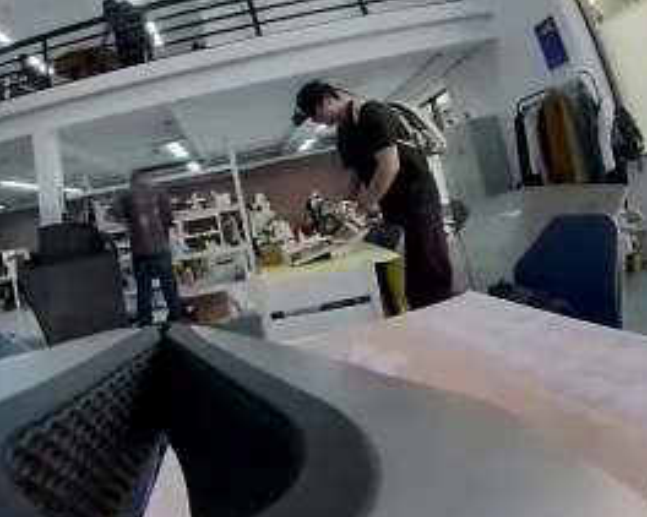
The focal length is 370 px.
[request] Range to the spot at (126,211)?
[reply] 116.1 inches, roughly.
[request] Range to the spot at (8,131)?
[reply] 113.6 inches, roughly.
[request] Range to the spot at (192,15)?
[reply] 137.6 inches, roughly.
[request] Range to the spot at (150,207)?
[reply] 118.1 inches, roughly.
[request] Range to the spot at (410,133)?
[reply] 83.1 inches, roughly.
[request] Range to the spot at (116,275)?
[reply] 62.0 inches, roughly.
